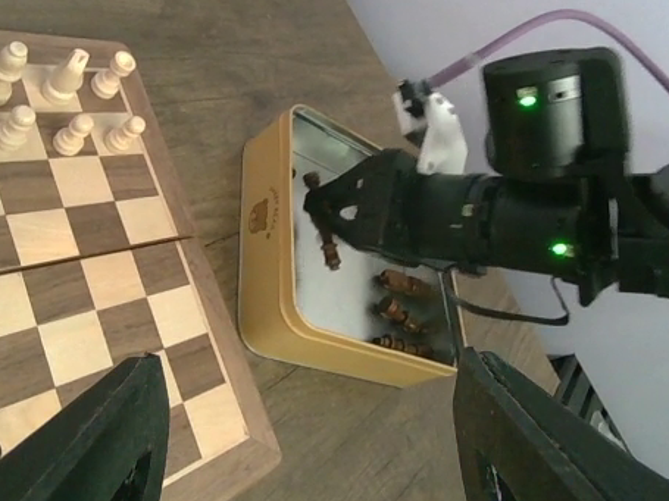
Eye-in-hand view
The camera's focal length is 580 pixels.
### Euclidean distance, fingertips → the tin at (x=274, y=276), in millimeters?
278 mm.

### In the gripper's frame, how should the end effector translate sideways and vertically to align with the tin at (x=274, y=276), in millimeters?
Left 23 mm, down 142 mm.

